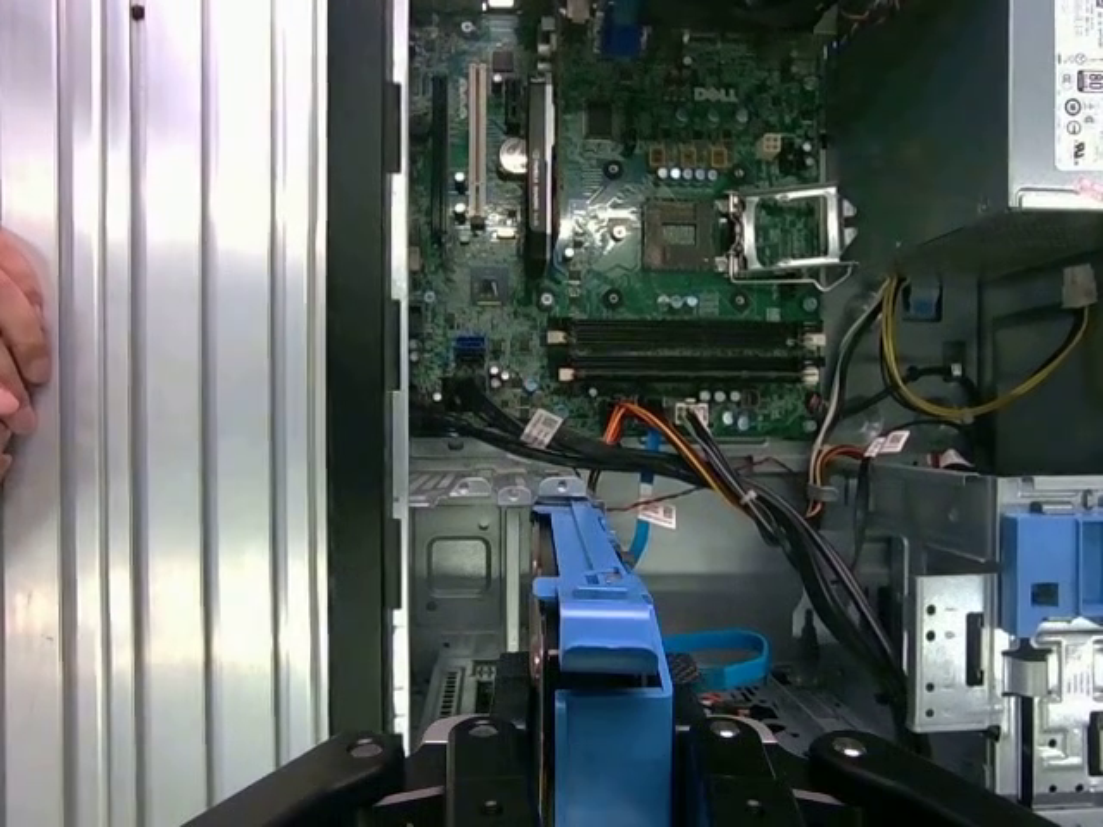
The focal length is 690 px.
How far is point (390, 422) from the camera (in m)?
0.24
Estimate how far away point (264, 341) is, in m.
0.40
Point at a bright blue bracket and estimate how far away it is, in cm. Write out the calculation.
Location: (614, 722)
Opposite edges: (561, 668), (664, 658)
Size in the image = sqrt((664 - 561)^2 + (668 - 658)^2) = 103 px
True size ≈ 1.7 cm
Distance from the camera = focal length * true size / size in the image = 690 * 1.7 / 103 = 11.4 cm
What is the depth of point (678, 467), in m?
0.35
